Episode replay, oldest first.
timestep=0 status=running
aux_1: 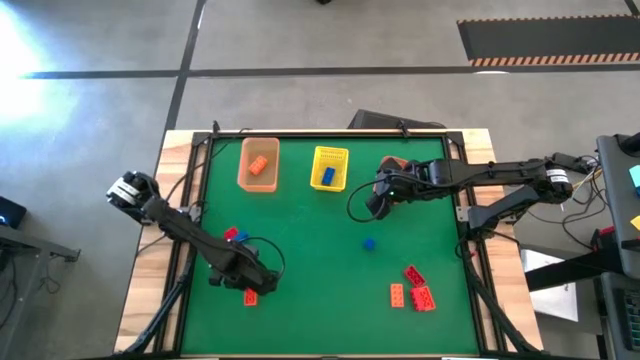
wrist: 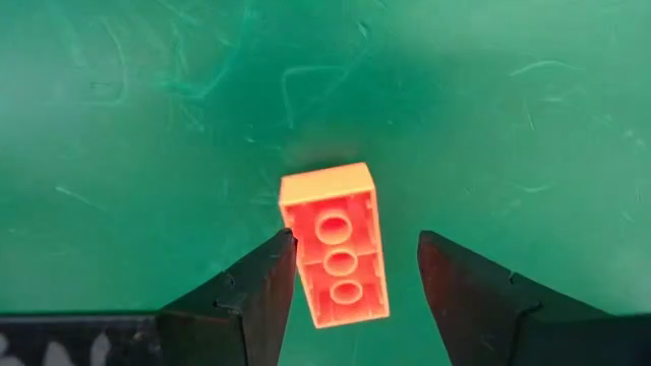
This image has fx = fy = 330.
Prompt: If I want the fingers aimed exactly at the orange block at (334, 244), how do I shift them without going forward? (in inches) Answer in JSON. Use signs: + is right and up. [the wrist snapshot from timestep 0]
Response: {"right_in": -0.3, "up_in": -0.2}

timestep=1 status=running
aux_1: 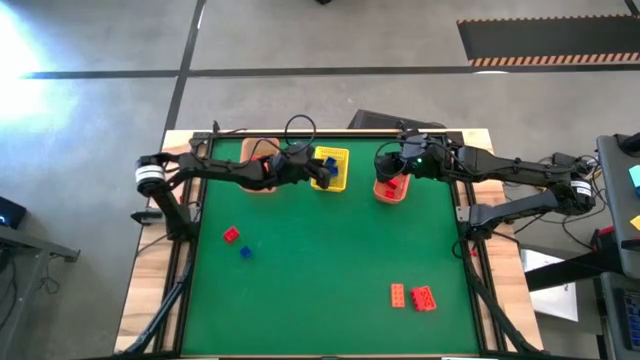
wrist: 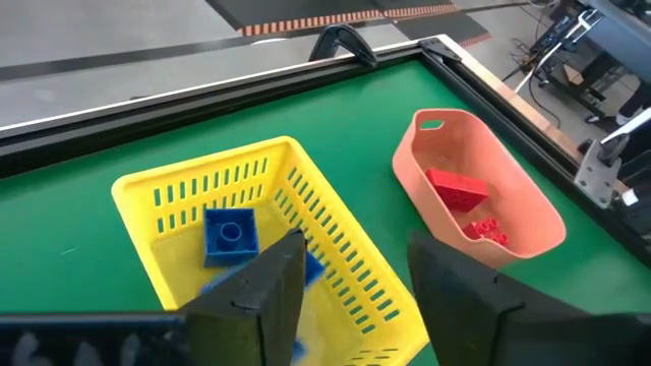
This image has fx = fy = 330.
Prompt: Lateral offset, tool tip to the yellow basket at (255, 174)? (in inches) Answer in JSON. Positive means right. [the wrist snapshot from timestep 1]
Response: {"right_in": -2.4}

